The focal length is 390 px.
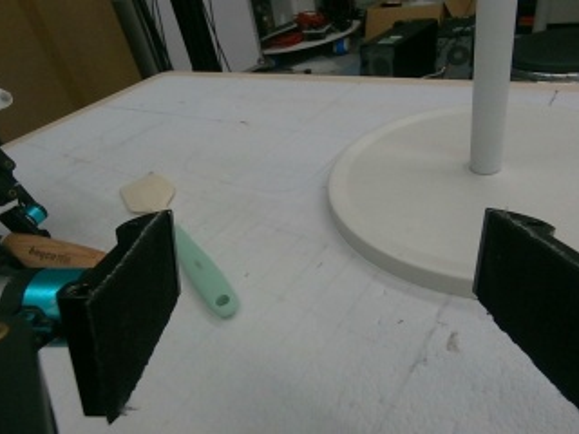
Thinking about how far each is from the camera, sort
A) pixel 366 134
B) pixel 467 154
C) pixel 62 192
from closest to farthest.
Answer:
pixel 467 154 < pixel 366 134 < pixel 62 192

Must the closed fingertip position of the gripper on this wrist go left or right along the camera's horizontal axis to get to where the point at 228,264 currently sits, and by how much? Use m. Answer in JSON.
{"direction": "left", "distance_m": 0.046}

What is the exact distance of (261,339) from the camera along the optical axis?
199 millimetres

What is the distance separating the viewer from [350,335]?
0.190 meters

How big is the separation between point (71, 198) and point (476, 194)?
34.9 centimetres

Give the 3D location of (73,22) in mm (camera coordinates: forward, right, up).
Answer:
(1786, -994, 895)

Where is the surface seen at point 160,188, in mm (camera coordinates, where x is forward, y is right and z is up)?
(343, -113, 25)

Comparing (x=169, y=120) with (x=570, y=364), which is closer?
(x=570, y=364)

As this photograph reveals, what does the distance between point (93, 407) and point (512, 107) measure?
1.151 ft

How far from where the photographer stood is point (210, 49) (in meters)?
1.472

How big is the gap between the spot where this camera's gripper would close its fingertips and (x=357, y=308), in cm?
10.2

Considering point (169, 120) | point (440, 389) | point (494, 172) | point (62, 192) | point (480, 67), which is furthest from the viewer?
point (169, 120)

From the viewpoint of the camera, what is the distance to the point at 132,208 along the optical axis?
1.068 ft

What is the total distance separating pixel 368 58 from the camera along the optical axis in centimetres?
164.5

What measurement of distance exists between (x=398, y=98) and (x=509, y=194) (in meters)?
0.206

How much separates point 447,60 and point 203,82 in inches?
52.93

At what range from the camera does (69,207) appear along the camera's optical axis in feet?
1.176

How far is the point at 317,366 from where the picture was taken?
18.0cm

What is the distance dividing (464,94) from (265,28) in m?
2.863

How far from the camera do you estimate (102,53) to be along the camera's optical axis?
1906 millimetres

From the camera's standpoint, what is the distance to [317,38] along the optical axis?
2750 mm

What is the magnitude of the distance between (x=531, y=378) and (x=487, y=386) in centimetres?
1.7

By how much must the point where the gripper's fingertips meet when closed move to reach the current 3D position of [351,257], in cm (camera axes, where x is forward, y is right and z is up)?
(12.0, 2.9, -1.8)

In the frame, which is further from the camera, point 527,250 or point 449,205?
point 449,205

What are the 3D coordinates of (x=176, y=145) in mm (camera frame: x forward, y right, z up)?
(425, -122, 77)

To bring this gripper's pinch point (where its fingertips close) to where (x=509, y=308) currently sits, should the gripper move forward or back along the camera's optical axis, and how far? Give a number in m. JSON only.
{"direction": "back", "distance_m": 0.025}

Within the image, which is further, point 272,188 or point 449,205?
point 272,188
